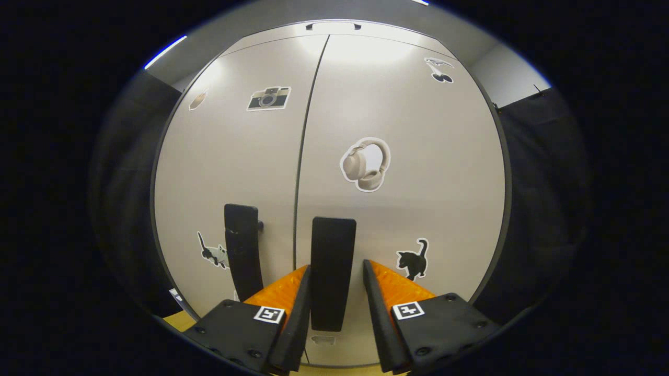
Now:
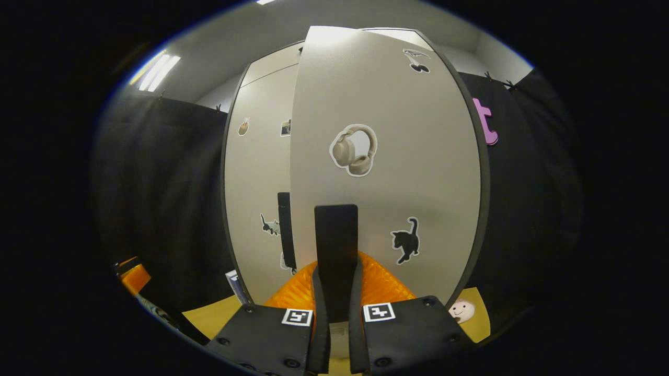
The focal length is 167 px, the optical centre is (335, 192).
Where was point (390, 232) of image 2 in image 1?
[396, 251]
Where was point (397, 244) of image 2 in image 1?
[402, 264]
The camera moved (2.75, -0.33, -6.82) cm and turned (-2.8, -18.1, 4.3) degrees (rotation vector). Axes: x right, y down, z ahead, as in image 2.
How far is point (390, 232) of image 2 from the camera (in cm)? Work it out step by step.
Same point in image 1: (396, 251)
Lens distortion: too large to triangulate
Estimated depth ≈ 16.7 cm
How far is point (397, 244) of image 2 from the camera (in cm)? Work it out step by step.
Same point in image 1: (402, 264)
Lens distortion: too large to triangulate
Estimated depth ≈ 16.6 cm
